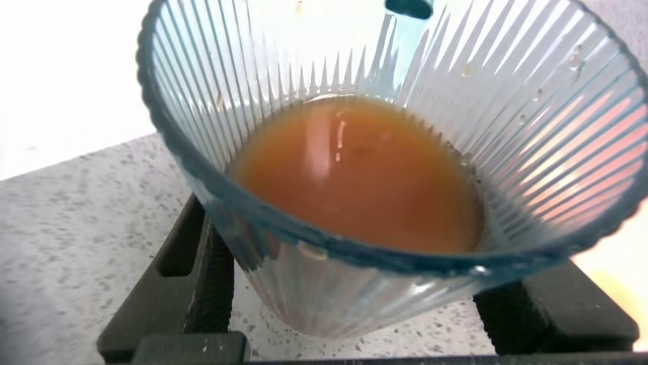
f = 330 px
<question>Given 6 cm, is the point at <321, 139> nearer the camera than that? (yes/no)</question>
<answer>no</answer>
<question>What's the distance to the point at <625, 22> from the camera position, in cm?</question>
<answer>39.1</answer>
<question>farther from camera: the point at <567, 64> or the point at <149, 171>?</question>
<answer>point at <149, 171></answer>
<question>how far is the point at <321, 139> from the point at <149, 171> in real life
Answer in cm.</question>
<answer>16.4</answer>
